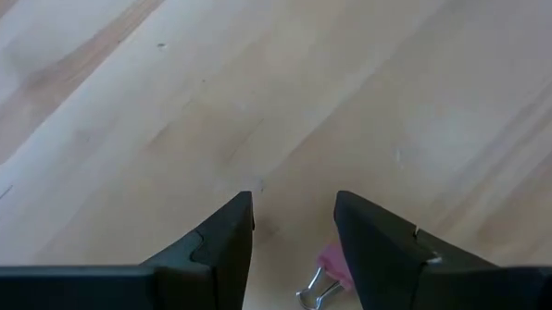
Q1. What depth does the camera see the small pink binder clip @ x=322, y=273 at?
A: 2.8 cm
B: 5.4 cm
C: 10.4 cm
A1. C

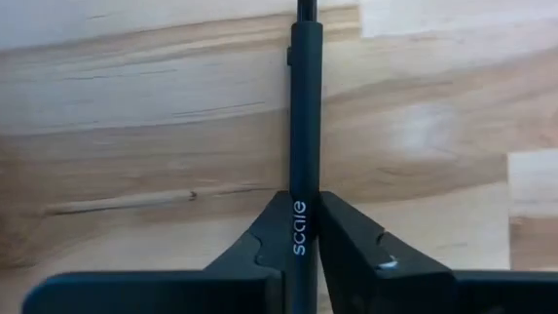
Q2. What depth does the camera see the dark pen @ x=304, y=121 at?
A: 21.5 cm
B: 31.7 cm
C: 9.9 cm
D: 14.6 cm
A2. C

